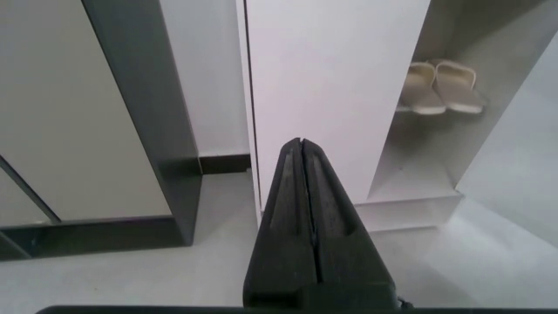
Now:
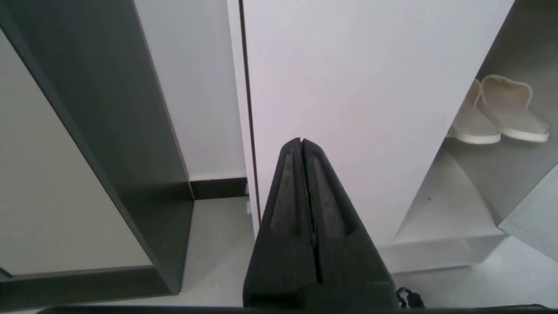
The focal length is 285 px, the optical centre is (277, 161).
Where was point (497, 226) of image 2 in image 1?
[454, 188]
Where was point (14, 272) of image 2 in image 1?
[63, 218]
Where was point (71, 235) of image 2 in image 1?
[111, 185]
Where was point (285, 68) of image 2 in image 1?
[273, 51]
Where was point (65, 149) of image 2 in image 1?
[116, 111]
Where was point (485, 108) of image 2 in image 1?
[437, 88]
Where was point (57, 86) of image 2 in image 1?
[116, 64]
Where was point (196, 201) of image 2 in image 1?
[204, 176]
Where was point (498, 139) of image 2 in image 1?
[443, 110]
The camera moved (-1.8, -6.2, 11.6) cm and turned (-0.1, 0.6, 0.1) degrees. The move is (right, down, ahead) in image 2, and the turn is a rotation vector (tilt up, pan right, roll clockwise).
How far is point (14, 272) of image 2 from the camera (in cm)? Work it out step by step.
In image 1: (63, 218)
Lens distortion: small
With the camera's turn undone = (63, 218) rotated by (0.1, -0.6, -0.1) degrees = (58, 218)
Shift in y = 218 - 272 = -54 px
Pixels from centre = 218 - 161 = 57 px
Depth = (focal length × move down - pixels from centre × move ahead) / shift = (285 × (-6.2) - 57 × 11.6) / (-54) = (-1767 - 661.2) / (-54) = -2428.2 / (-54) = 45.0 cm
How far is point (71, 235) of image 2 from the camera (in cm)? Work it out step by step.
In image 1: (111, 185)
Lens distortion: small
With the camera's turn undone = (111, 185) rotated by (0.1, -0.6, -0.1) degrees = (107, 185)
Shift in y = 185 - 235 = -50 px
Pixels from centre = 185 - 161 = 24 px
Depth = (focal length × move down - pixels from centre × move ahead) / shift = (285 × (-6.2) - 24 × 11.6) / (-50) = (-1767 - 278.4) / (-50) = -2045.4 / (-50) = 40.9 cm
